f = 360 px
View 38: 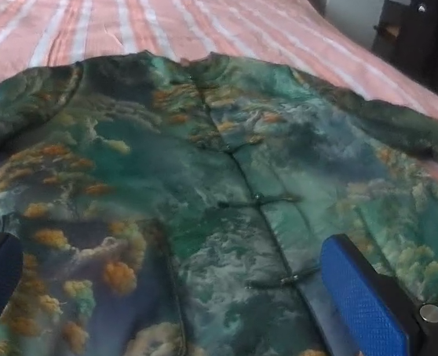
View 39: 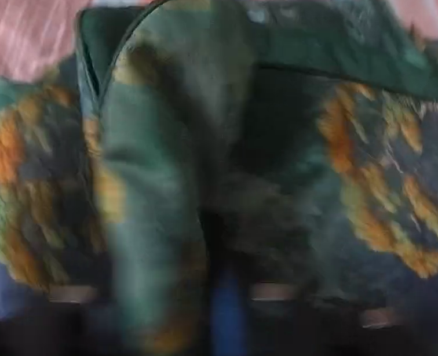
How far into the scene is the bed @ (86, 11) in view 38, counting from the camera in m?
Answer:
0.758 meters
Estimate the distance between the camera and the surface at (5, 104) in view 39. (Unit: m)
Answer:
0.111 meters
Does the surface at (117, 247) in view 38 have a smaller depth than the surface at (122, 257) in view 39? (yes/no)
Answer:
no
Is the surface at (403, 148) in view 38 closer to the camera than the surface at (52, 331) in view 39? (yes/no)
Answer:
no
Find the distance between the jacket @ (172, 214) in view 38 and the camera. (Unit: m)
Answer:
0.274 meters
